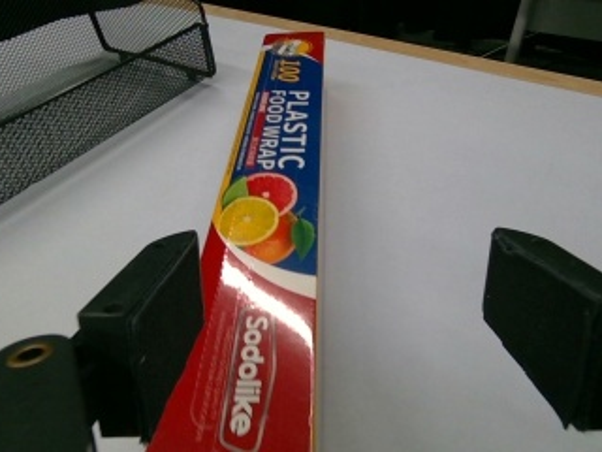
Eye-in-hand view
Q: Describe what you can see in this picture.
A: A long red and blue box of Sodolike plastic food wrap lies on a white table between two dark gripper fingers, with a black mesh tray at the upper left.
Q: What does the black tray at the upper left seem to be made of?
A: It seems to be made of black metal mesh.
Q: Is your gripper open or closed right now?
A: It's open.
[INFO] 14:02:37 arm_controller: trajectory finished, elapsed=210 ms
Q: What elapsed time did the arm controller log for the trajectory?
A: 210 ms
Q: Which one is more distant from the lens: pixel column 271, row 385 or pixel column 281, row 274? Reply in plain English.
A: Ranking pixel column 271, row 385 and pixel column 281, row 274 by depth, the farther comes out as pixel column 281, row 274.
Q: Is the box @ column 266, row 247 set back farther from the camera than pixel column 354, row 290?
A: No
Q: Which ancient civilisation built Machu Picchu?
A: The Inca
